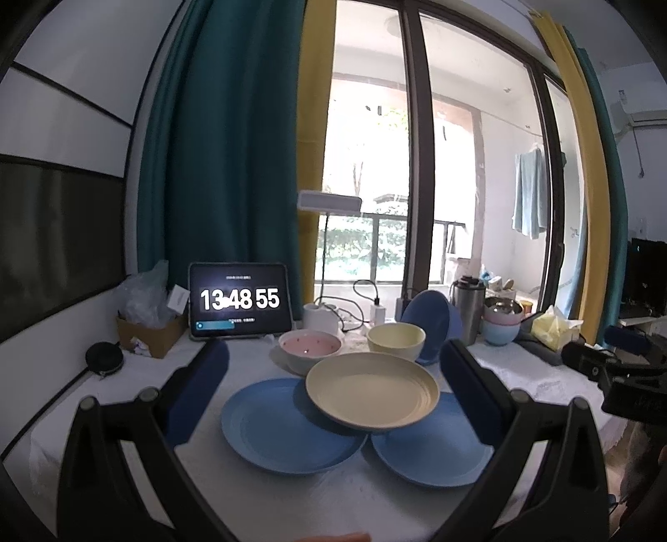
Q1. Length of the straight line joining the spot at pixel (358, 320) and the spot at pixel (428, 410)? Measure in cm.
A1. about 43.3 centimetres

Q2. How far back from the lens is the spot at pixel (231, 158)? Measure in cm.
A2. about 57.1 centimetres

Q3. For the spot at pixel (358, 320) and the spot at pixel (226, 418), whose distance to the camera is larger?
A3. the spot at pixel (358, 320)

